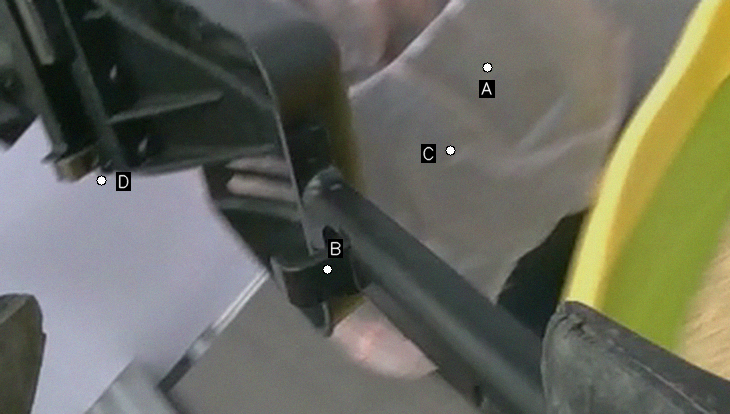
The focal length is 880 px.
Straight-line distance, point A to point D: 52.3 centimetres.
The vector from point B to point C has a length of 24.2 centimetres.
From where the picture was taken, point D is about 85.5 centimetres away.
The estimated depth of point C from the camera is 44.7 centimetres.
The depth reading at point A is 44.7 centimetres.
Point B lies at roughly 21.5 centimetres from the camera.
